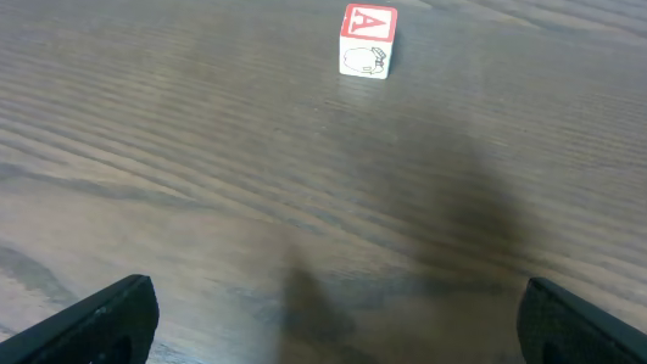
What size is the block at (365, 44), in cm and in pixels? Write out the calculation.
Real span ≈ 4.1 cm
Opposite edges: (361, 75), (371, 5)
Apparent span = √((371 - 361)² + (75 - 5)²) = 71 px
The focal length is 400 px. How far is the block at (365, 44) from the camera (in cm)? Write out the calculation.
Depth = focal length × real span / apparent span = 400 × 4.1 / 71 = 23.1 cm
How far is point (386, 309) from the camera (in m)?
0.177
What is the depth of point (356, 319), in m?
0.175
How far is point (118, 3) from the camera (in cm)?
28.5
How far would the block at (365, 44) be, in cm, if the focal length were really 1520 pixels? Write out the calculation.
Depth = focal length × real span / apparent span = 1520 × 4.1 / 71 = 87.8 cm
